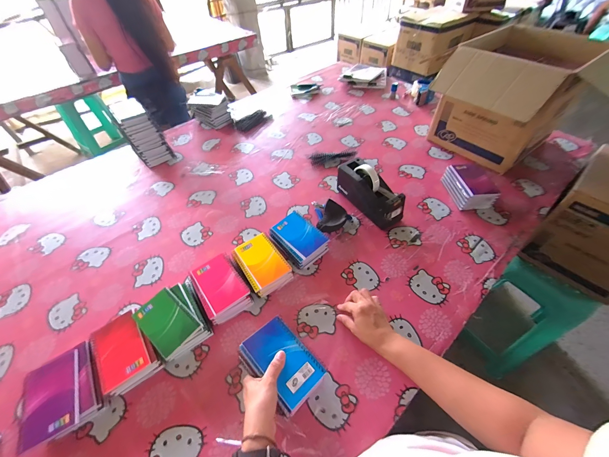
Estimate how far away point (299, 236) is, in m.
0.64
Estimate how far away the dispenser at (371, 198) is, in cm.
71.3
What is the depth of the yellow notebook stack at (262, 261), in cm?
61.7
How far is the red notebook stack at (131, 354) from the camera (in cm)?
51.1
